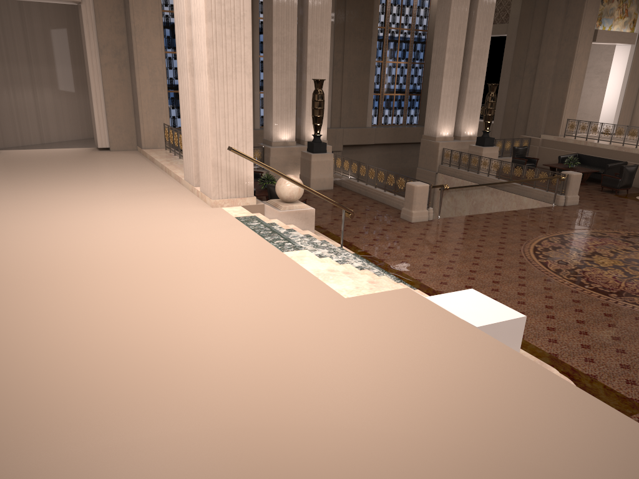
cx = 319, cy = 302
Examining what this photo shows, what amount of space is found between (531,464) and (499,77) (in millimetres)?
28085

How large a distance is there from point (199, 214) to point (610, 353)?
594 centimetres

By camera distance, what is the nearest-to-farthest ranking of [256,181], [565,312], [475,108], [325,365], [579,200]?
[325,365] < [565,312] < [256,181] < [579,200] < [475,108]

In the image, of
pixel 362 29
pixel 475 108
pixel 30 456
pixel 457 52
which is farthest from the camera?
pixel 362 29

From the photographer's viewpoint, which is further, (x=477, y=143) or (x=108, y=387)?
(x=477, y=143)

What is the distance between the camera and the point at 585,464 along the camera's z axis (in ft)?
10.7

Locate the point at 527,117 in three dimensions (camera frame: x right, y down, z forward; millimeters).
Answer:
(7793, -6932, 20587)

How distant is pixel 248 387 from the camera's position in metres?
3.91

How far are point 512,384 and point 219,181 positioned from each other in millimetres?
6000

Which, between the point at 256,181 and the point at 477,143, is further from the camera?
the point at 477,143

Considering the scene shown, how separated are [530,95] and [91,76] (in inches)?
601

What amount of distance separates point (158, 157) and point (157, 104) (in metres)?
1.72

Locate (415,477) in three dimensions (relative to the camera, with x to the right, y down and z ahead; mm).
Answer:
(546, 990, 3112)

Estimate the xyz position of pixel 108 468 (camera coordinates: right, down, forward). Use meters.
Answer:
(-1.19, 0.93, 3.10)

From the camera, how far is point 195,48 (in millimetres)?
8285

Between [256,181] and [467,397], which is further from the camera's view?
[256,181]

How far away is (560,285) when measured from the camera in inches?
346

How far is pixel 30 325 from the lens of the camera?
185 inches

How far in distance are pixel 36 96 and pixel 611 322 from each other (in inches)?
755

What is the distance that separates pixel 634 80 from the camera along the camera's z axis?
21.2 meters

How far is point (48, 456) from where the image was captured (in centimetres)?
317

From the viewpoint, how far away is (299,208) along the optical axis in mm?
9481

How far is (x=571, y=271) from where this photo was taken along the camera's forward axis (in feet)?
31.0
